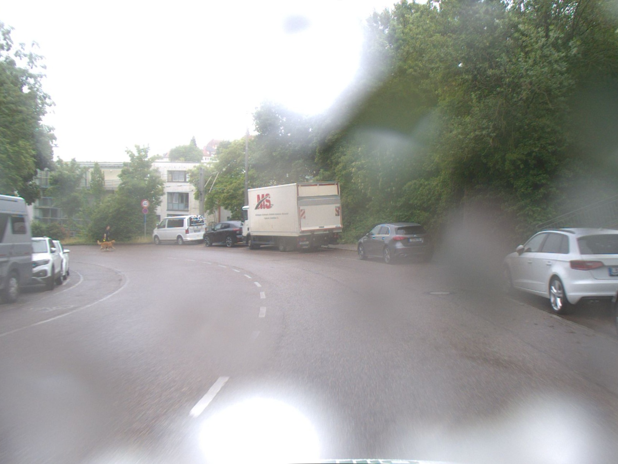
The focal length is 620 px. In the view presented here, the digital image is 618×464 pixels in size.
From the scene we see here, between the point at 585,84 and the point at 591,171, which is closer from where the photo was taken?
the point at 591,171

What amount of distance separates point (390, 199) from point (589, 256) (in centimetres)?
2139

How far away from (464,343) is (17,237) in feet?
38.4

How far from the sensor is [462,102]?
2268cm

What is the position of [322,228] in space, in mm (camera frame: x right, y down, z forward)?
(688, -186, 31689)

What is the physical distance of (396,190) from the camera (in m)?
30.5

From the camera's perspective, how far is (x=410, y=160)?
26001mm

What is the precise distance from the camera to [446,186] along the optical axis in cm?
2699

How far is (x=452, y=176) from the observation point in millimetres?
24402

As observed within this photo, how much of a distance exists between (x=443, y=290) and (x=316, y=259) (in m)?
12.3

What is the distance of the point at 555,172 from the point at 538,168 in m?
0.79

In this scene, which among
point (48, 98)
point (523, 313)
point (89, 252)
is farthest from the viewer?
point (89, 252)

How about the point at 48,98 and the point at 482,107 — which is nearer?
the point at 482,107

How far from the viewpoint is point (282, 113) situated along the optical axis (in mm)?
58786

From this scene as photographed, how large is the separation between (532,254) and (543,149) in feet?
31.5

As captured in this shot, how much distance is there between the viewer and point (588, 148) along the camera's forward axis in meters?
20.5

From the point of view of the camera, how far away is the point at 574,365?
22.0ft

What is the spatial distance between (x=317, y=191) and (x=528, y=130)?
13179 mm

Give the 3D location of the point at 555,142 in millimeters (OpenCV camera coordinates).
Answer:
(8368, -2885, 20836)

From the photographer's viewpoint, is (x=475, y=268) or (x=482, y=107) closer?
(x=475, y=268)

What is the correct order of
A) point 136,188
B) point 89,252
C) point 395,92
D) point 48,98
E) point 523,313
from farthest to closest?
point 136,188 → point 89,252 → point 395,92 → point 48,98 → point 523,313

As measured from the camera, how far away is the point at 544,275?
37.6 feet

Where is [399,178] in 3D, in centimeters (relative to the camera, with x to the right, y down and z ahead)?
(451, -253, 3087)
